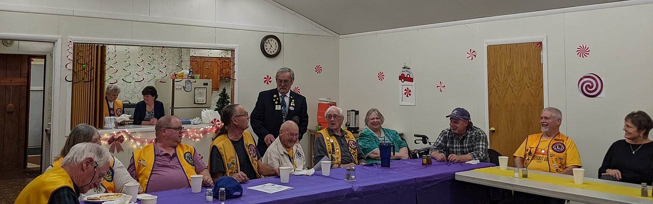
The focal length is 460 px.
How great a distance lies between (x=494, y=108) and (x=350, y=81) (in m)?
2.15

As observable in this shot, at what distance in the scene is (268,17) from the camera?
19.9 ft

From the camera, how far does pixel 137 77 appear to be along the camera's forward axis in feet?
26.0

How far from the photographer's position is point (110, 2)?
195 inches

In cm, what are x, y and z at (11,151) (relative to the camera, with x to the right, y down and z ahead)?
(-513, 81, 754)

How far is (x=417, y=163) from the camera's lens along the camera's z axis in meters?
3.87

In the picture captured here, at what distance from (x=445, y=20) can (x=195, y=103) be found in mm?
3773

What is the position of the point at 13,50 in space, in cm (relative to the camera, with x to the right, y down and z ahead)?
(-471, -78, 696)

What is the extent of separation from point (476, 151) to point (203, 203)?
2.53 m

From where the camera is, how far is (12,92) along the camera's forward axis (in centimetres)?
755

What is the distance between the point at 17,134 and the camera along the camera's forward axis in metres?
7.59

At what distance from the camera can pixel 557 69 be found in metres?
4.59

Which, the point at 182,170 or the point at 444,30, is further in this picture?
the point at 444,30

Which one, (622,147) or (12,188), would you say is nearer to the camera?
(622,147)

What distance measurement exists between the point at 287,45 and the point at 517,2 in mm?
2911

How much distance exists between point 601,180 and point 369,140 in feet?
6.25

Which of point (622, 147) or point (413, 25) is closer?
point (622, 147)

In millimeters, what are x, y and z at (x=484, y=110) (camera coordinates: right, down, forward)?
(1738, 89, 5082)

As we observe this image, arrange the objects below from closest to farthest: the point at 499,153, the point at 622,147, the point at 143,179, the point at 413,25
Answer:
the point at 143,179 → the point at 622,147 → the point at 499,153 → the point at 413,25

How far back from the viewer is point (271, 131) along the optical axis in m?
4.72

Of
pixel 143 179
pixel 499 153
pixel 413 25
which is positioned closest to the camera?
pixel 143 179

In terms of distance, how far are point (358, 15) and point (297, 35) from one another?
3.05 ft

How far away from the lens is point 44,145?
6156 mm
